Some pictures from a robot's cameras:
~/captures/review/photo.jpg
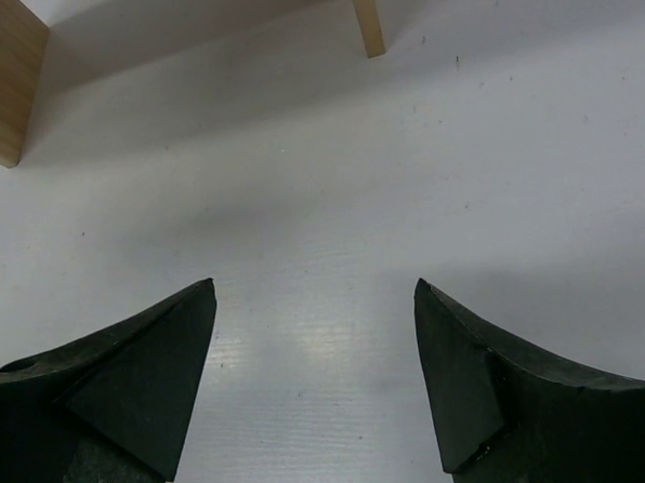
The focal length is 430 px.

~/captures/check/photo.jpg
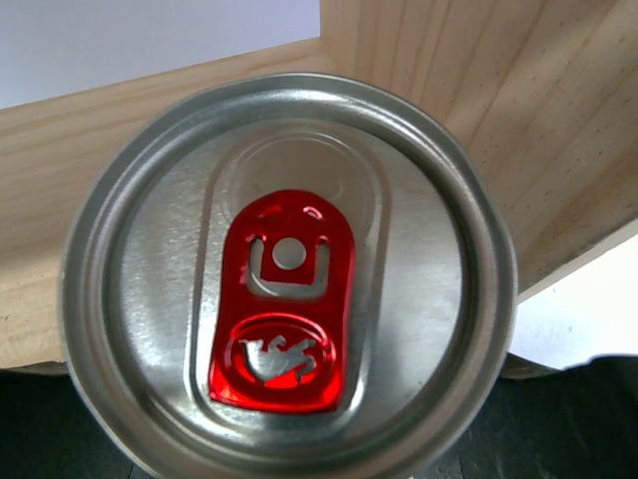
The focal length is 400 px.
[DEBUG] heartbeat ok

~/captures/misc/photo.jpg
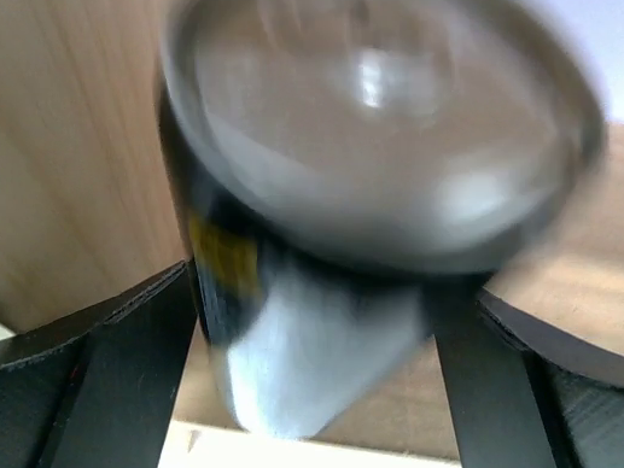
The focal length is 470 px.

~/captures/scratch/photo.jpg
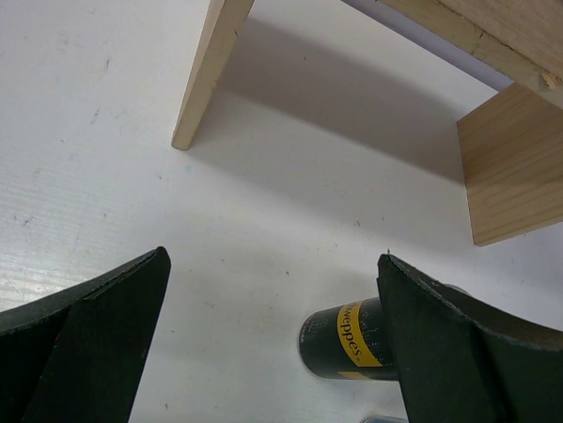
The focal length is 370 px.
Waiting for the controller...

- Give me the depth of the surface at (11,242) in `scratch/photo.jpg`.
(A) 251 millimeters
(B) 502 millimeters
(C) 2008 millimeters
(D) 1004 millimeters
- (A)
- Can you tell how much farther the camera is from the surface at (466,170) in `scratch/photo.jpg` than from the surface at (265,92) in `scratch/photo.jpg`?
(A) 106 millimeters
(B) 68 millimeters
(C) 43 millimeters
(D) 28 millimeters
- (A)
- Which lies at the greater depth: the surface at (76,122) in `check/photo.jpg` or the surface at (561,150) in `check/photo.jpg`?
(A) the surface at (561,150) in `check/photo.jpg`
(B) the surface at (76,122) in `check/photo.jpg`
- (B)
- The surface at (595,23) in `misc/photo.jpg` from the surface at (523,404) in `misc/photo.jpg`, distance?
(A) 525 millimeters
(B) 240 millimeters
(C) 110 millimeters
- (B)
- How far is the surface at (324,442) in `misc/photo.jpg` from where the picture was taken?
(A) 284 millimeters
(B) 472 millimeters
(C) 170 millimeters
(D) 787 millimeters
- (C)
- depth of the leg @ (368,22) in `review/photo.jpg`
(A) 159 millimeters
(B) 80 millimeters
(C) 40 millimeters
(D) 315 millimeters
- (D)
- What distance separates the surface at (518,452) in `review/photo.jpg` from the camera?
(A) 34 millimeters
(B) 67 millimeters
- (B)
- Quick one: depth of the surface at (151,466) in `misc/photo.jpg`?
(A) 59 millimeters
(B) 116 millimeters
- (B)
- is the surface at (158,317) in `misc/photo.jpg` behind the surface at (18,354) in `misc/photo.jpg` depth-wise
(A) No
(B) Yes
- (B)
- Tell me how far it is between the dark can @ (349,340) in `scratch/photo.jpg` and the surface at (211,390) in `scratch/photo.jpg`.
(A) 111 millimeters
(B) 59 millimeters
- (A)
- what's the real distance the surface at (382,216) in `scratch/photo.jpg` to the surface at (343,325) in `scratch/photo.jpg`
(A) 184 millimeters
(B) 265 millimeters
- (A)
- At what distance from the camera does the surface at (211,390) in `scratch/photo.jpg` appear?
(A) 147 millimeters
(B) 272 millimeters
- (B)
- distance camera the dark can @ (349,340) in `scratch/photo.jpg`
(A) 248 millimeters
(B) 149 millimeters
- (A)
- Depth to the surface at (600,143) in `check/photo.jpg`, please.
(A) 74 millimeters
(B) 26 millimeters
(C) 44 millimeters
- (A)
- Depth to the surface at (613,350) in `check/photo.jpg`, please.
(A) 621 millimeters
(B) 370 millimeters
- (B)
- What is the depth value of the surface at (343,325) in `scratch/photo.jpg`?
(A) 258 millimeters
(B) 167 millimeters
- (A)
